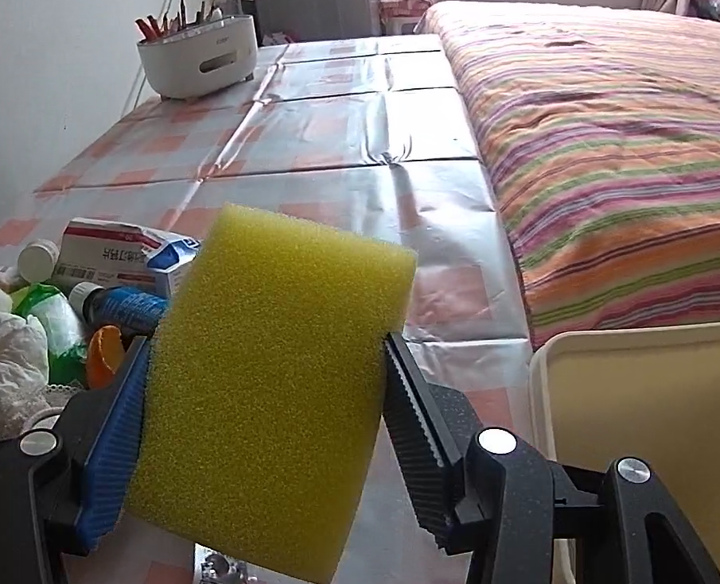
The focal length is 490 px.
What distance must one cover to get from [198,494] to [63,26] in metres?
1.068

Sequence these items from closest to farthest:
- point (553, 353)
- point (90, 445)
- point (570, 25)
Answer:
point (90, 445) < point (553, 353) < point (570, 25)

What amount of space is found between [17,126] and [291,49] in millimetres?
613

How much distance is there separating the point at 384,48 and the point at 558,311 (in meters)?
0.763

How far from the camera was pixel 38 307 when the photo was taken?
0.283m

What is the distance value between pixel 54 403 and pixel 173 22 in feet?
2.578

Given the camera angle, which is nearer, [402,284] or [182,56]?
[402,284]

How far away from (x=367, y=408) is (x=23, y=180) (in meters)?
0.898

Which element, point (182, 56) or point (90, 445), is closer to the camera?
point (90, 445)

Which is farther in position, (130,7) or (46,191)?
(130,7)

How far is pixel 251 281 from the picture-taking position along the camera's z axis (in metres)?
0.118

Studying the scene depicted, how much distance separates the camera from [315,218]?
0.427 metres

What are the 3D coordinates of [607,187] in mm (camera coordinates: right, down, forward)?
(240, -90, 417)

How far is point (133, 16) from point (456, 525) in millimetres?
1373

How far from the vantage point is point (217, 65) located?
2.442 ft

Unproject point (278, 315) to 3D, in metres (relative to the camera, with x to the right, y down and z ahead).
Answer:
(-0.019, 0.006, 0.115)

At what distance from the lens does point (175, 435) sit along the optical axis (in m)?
0.104

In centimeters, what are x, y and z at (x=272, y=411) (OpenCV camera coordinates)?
(-1.9, 2.8, 10.9)

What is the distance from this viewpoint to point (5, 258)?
0.412m

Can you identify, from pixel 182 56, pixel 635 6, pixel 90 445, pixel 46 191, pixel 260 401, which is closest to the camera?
pixel 90 445

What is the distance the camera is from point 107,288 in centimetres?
30.5

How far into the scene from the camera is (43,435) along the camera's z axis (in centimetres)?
7.0

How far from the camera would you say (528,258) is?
1.352 feet
